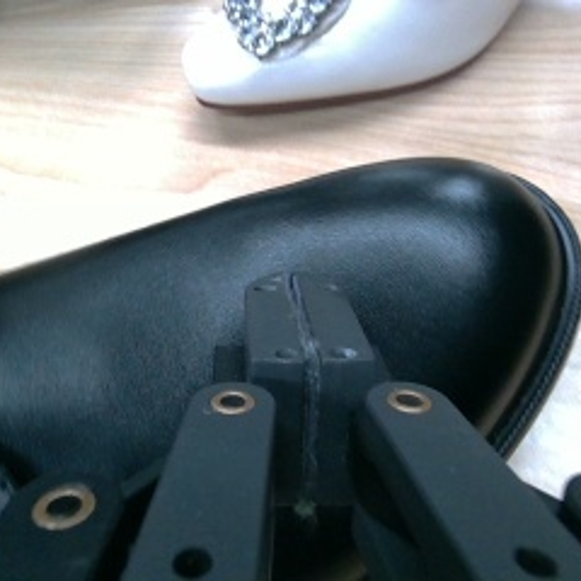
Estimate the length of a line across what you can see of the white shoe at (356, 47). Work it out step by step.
Real size ~ 11.0 cm
Edge pixels: (185, 67), (498, 31)
Size in the image = sqrt((498 - 185)**2 + (67 - 31)**2) = 315 px
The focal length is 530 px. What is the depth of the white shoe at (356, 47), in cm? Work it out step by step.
Distance from the camera = focal length * real size / size in the image = 530 * 11.0 / 315 = 18.5 cm
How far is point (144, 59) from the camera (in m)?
0.238
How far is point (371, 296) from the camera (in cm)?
10.4
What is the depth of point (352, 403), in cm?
8.0
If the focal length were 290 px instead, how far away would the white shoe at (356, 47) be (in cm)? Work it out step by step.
Distance from the camera = focal length * real size / size in the image = 290 * 11.0 / 315 = 10.1 cm
